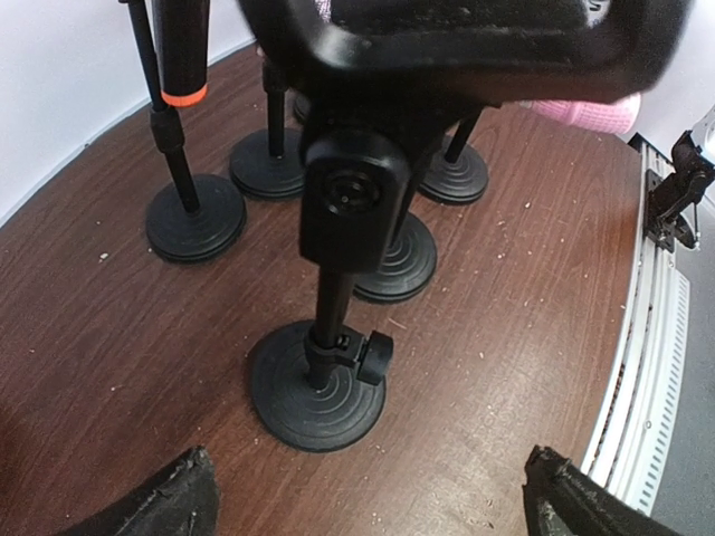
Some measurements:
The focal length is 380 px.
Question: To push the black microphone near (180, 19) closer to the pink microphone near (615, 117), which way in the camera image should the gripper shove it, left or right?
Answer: right

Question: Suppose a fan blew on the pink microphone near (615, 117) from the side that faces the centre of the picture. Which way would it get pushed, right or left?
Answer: right

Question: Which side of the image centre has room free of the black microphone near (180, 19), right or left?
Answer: right

